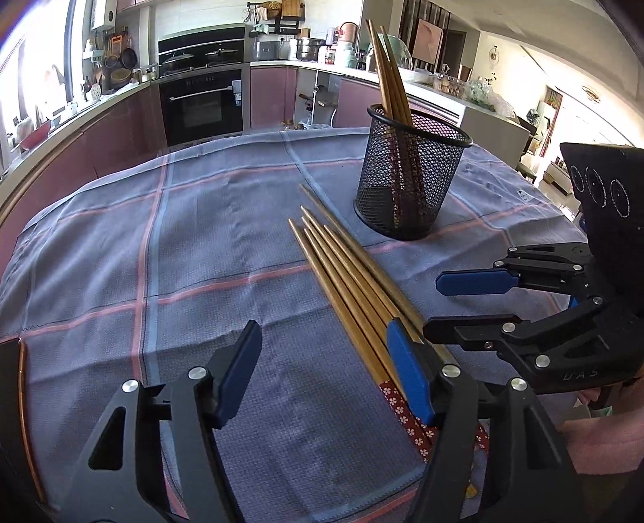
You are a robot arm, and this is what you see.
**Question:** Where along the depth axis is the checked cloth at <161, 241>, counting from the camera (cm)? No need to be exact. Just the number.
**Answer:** 17

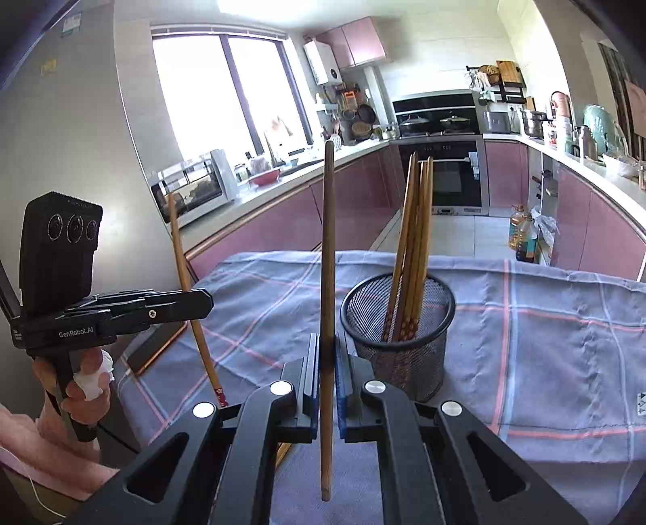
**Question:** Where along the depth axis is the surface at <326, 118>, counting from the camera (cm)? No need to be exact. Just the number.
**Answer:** 208

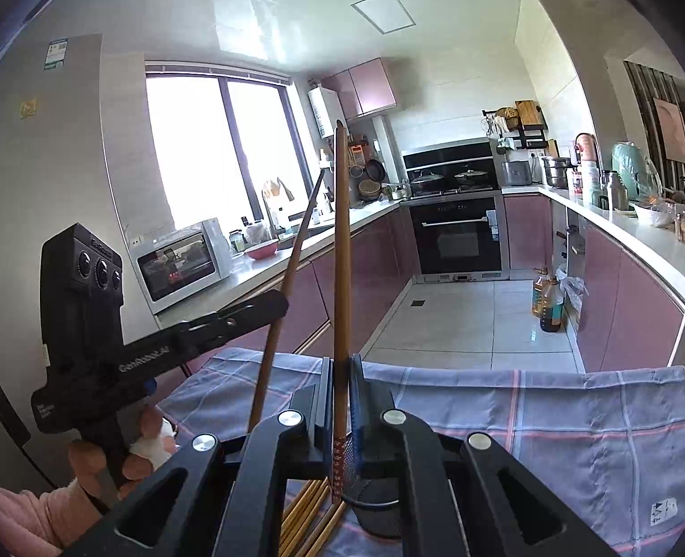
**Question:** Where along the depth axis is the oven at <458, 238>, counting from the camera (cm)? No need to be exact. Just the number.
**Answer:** 221

